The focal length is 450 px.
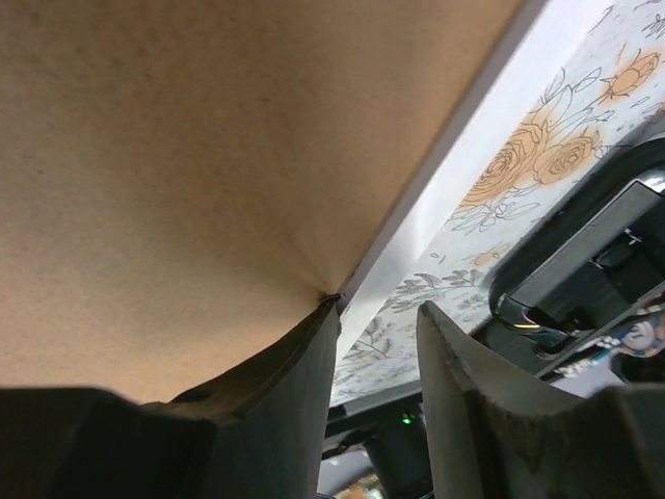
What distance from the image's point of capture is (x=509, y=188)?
0.179m

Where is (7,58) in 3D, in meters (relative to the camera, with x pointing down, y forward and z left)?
(-0.029, 0.072, 0.048)

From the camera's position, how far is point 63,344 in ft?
0.400

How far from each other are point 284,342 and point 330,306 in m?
0.037

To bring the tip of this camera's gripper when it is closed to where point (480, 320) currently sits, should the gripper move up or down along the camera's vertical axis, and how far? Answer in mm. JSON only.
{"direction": "down", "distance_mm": 32}

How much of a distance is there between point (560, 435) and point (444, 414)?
0.052 meters

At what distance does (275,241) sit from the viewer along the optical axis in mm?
127

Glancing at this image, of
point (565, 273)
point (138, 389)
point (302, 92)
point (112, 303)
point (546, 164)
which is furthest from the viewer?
point (565, 273)

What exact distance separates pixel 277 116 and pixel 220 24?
22 millimetres

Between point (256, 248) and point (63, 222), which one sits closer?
point (63, 222)

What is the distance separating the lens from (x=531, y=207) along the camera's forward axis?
20.3 centimetres

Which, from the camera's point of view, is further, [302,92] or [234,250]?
[234,250]

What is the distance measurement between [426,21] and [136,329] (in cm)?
10.7

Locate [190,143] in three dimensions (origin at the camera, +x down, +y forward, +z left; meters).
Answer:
(-0.021, 0.094, 0.028)

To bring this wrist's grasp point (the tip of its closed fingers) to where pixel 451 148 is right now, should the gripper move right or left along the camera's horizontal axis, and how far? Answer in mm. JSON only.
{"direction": "right", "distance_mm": 19}

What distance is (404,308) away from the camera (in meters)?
0.239

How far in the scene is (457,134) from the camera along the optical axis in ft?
0.387

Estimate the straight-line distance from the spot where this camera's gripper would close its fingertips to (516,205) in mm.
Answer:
93

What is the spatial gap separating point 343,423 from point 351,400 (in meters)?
0.029

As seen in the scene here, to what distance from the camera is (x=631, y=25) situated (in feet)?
0.423

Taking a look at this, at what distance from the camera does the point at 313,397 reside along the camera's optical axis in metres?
0.110

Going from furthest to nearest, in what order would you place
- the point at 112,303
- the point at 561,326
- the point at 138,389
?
1. the point at 561,326
2. the point at 138,389
3. the point at 112,303

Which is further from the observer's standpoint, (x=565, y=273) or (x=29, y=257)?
(x=565, y=273)

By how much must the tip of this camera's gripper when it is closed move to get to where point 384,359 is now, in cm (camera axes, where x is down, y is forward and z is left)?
(5.4, 15.2, -2.2)

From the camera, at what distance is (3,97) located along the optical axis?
0.076 meters

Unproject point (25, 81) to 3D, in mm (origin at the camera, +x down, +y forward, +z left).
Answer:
(-26, 75, 48)

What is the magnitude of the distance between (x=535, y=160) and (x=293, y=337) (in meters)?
0.122
